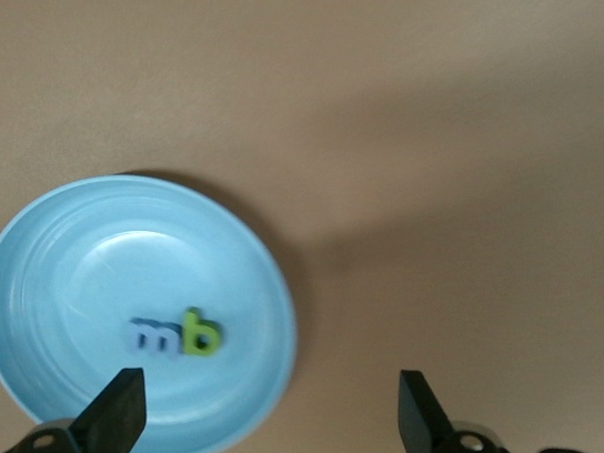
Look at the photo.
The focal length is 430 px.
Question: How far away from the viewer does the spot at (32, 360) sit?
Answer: 29.1 cm

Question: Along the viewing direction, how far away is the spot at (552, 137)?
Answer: 26.5 cm

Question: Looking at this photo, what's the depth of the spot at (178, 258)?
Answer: 28.1 cm

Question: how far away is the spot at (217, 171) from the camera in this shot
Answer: 27.1 cm

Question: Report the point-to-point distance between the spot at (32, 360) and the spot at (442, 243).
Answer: 28.9 cm

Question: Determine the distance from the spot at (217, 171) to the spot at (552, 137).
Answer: 20.9 cm

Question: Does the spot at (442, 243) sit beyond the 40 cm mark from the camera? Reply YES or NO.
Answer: NO

